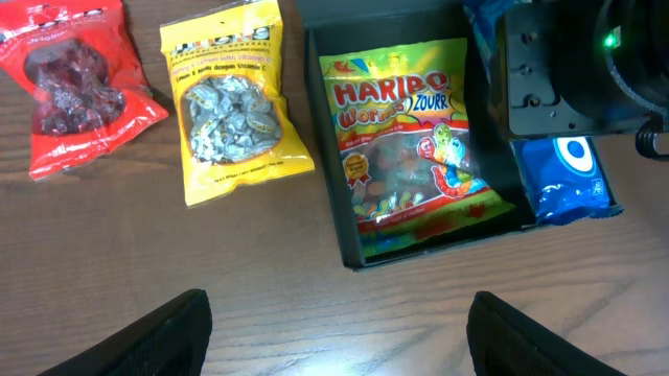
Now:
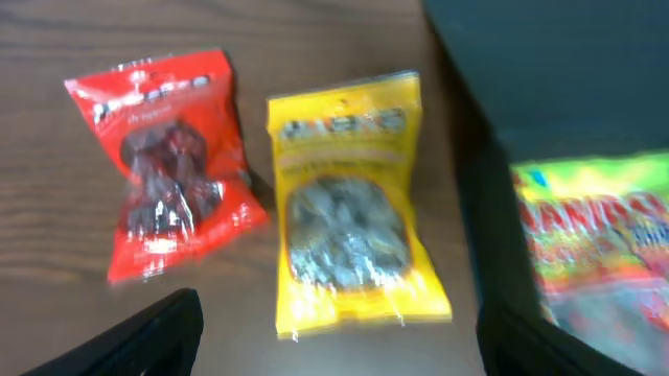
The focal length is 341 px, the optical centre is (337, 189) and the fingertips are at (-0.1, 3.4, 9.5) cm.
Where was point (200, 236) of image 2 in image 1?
[110, 134]
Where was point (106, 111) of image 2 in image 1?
[3, 39]
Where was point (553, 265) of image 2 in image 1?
[365, 124]
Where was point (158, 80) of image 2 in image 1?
[52, 14]
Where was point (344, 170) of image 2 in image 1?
[224, 72]
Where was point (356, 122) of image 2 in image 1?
[233, 37]
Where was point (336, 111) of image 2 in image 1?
[216, 30]
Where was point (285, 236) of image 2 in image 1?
[184, 128]
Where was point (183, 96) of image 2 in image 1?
[77, 23]
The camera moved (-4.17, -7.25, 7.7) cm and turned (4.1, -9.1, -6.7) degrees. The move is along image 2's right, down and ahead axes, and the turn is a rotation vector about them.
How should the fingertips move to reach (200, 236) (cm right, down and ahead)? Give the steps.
Same point in image 1: (110, 134)
Lens distortion: small
Corrected for the turn = (110, 134) rotated by (-4.1, 9.1, 6.7) degrees = (189, 142)
Parallax in y = 142 − 236 = -94 px
Pixels from centre = 142 − 189 = -47 px
Depth = (focal length × move down − pixels from centre × move ahead) ÷ parallax = (341 × (-7.25) − (-47) × 7.7) ÷ (-94) = (-2472.25 − (-361.9)) ÷ (-94) = -2110.35 ÷ (-94) = 22.5 cm
Right of the camera = (x − centre x) × depth ÷ focal length = (200 − 337) × 22.5 ÷ 341 = -9.0 cm
Down from the camera = (y − centre y) × depth ÷ focal length = (236 − 189) × 22.5 ÷ 341 = 3.1 cm
From the fingertips = (right, down, depth) − fingertips = (-9.0, 3.1, 22.5) − (-0.1, 3.4, 9.5) = (-8.9, -0.3, 13.0) cm
If I closed now, would that point be between the fingertips? no
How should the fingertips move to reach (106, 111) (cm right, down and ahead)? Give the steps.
Same point in image 1: (3, 39)
Lens distortion: small
Corrected for the turn = (3, 39) rotated by (-4.1, 9.1, 6.7) degrees = (118, 54)
Parallax in y = 54 − 111 = -57 px
Pixels from centre = 54 − 189 = -135 px
Depth = (focal length × move down − pixels from centre × move ahead) ÷ parallax = (341 × (-7.25) − (-135) × 7.7) ÷ (-57) = (-2472.25 − (-1039.5)) ÷ (-57) = -1432.75 ÷ (-57) = 25.1 cm
Right of the camera ≈ -17.3 cm
Down from the camera ≈ -5.8 cm
From the fingertips = (right, down, depth) − fingertips = (-17.3, -5.8, 25.1) − (-0.1, 3.4, 9.5) = (-17.2, -9.2, 15.6) cm
If I closed now, would that point be between the fingertips? no
